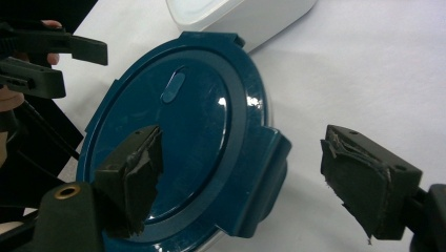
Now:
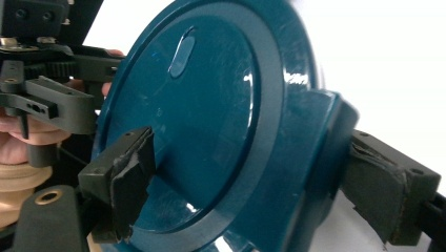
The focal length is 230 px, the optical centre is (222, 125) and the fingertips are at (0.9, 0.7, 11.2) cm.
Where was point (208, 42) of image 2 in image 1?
[196, 81]
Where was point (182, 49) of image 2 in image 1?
[174, 82]
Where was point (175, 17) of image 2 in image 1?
[168, 54]
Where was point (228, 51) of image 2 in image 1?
[211, 90]
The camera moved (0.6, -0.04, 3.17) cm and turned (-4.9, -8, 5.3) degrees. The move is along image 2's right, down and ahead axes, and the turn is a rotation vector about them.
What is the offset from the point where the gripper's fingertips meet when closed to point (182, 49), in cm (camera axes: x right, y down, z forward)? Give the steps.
In image 1: (174, 82)
Lens distortion: small
Without the rotation = (174, 82) rotated by (4.9, 8, -5.3) degrees = (202, 66)
Disparity in x = 202 − 182 = 20 px
Pixels from centre = 202 − 222 = -20 px
Depth = (focal length × move right − pixels from centre × move ahead) / disparity = (230 × 0.6 − (-20) × 3.17) / 20 = (138 − (-63.4)) / 20 = 201.4 / 20 = 10.1 cm
Right of the camera = (x − centre x) × depth / focal length = (182 − 222) × 10.1 / 230 = -1.8 cm
Down from the camera = (y − centre y) × depth / focal length = (49 − 125) × 10.1 / 230 = -3.3 cm
From the fingertips = (right, down, depth) − fingertips = (-1.8, -3.3, 10.1) − (0.9, 0.7, 11.2) = (-2.7, -4.0, -1.1) cm
Between the fingers? no
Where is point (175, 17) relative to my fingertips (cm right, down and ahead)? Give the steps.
In image 1: (168, 54)
Lens distortion: small
Without the rotation = (168, 54) rotated by (4.9, 8, -5.3) degrees = (193, 38)
Disparity in y = 38 − 17 = 21 px
Pixels from centre = 38 − 125 = -87 px
Depth = (focal length × move down − pixels from centre × move ahead) / disparity = (230 × (-0.04) − (-87) × 3.17) / 21 = (-9.2 − (-275.79)) / 21 = 266.59 / 21 = 12.7 cm
Right of the camera = (x − centre x) × depth / focal length = (175 − 222) × 12.7 / 230 = -2.6 cm
Down from the camera = (y − centre y) × depth / focal length = (17 − 125) × 12.7 / 230 = -6.0 cm
From the fingertips = (right, down, depth) − fingertips = (-2.6, -6.0, 12.7) − (0.9, 0.7, 11.2) = (-3.5, -6.7, 1.5) cm
Between the fingers? no
